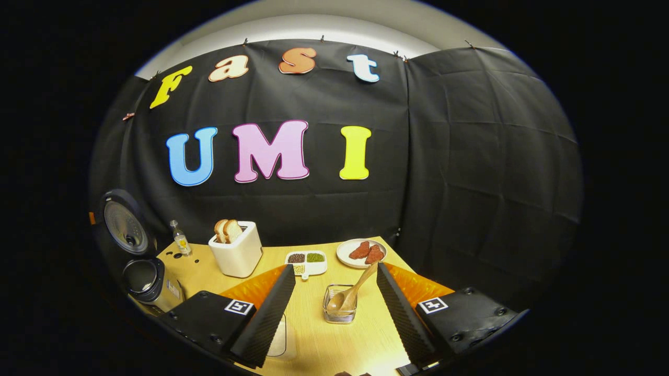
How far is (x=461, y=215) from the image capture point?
69.5 cm

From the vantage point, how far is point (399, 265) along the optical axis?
0.538 metres

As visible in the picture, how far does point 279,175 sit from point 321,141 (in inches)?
10.51

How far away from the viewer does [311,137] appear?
752mm

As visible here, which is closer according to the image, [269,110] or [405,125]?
[269,110]

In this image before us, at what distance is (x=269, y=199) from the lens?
2.424ft

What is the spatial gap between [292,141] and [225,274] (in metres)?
0.699

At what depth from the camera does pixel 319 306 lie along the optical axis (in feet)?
1.209

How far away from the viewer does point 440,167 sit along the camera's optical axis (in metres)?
0.794

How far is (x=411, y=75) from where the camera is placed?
0.820 metres

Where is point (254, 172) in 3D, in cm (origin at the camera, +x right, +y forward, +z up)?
(-36.6, 69.2, 10.6)

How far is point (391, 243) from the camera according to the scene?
1.046m

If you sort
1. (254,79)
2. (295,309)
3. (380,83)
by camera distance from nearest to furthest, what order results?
(295,309) → (254,79) → (380,83)

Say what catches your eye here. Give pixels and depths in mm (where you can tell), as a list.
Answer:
- white container [277,339]
- white toaster [235,254]: 421 mm
- small bottle [181,243]
- wire chopstick holder [340,315]
- rice cooker [143,279]
- wooden spoon [351,292]: 322 mm

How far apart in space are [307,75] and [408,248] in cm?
131.3

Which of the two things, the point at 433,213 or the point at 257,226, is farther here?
the point at 433,213

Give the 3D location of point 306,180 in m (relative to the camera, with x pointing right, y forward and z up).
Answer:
(-0.136, 0.782, 0.066)

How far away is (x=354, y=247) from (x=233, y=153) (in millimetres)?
715
